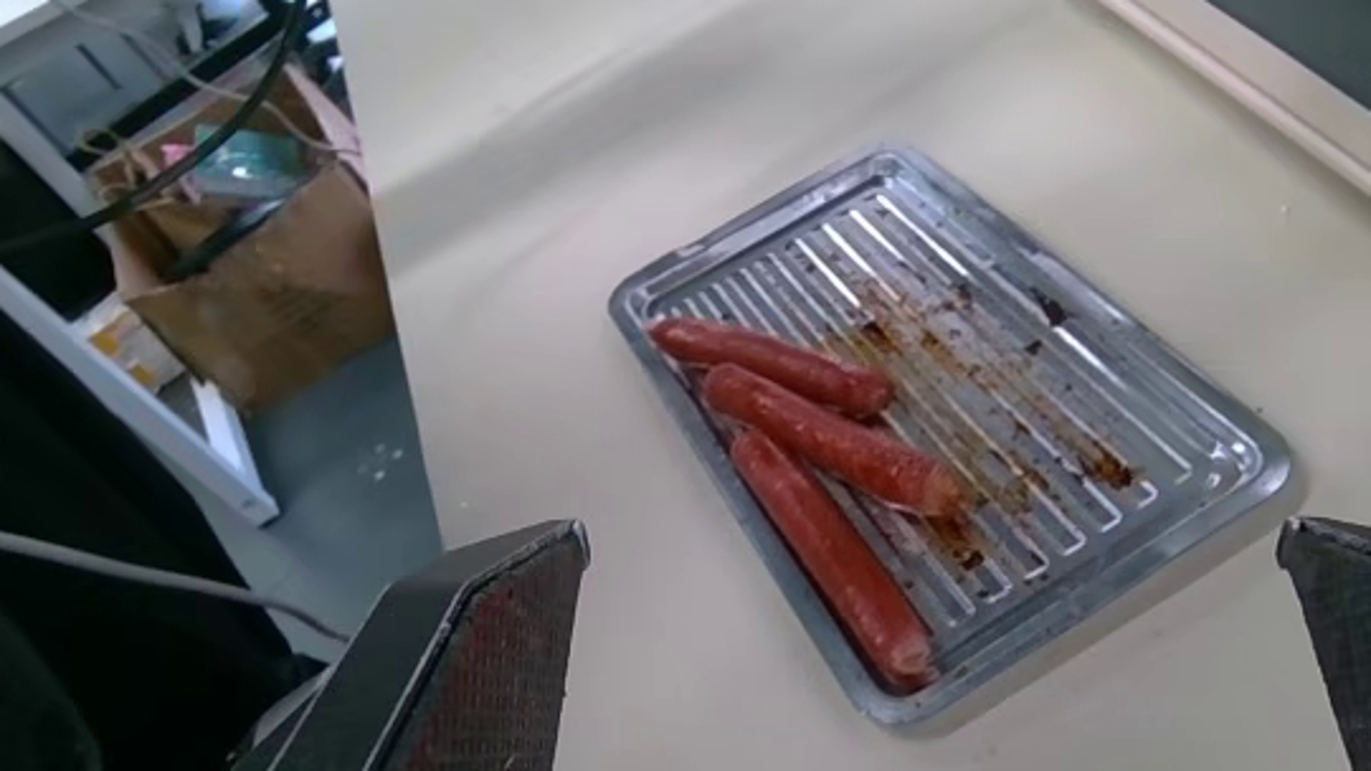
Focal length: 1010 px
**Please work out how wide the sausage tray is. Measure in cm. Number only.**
13.9

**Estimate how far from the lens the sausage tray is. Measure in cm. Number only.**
28.9

